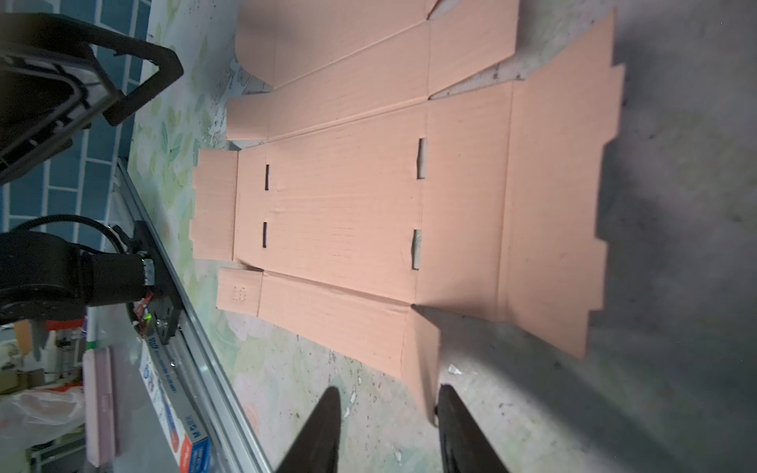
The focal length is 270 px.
The side-to-side move that centers the gripper on the box at pixel (185, 432) is 21 centimetres left.
Moving straight along its axis, the tool tip reaches the level of the box at pixel (185, 432) after 11 centimetres.
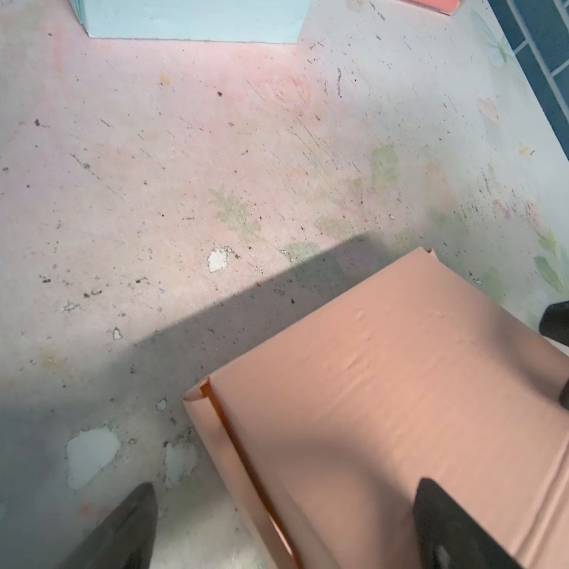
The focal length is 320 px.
The side-to-side move that centers the gripper on the box at pixel (407, 384) is 5 centimetres right.
Moving straight along its axis, the tool tip reaches the level of the box at pixel (407, 384) after 4 centimetres.
